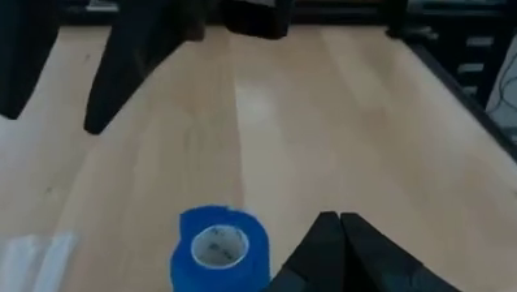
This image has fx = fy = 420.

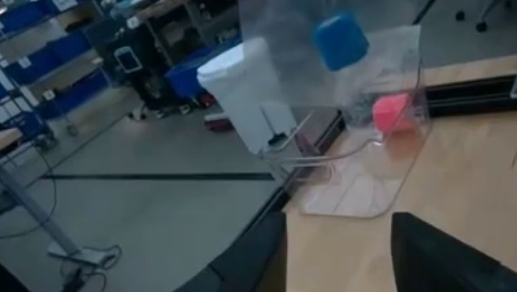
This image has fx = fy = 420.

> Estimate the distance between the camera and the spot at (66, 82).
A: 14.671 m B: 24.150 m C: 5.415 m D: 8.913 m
C: 5.415 m
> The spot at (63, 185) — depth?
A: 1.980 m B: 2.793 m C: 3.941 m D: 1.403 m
C: 3.941 m
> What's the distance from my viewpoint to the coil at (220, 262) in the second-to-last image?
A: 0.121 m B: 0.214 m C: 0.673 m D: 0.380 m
B: 0.214 m
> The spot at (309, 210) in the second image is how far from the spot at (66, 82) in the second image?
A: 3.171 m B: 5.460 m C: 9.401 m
B: 5.460 m
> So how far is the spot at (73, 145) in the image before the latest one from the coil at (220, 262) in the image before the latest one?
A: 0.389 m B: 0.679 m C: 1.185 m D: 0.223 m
D: 0.223 m
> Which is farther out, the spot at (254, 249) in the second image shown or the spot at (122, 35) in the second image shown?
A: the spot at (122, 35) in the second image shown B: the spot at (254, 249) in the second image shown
A: the spot at (122, 35) in the second image shown
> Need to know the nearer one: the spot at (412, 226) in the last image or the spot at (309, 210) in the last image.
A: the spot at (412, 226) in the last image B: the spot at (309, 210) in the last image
A: the spot at (412, 226) in the last image
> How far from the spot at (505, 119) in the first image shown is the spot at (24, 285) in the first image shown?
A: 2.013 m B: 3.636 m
A: 2.013 m
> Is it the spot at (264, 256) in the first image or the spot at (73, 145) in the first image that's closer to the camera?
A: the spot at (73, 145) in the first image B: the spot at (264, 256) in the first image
B: the spot at (264, 256) in the first image
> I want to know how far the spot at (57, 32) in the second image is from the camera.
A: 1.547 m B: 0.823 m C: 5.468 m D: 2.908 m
C: 5.468 m
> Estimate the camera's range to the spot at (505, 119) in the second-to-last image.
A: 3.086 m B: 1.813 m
B: 1.813 m
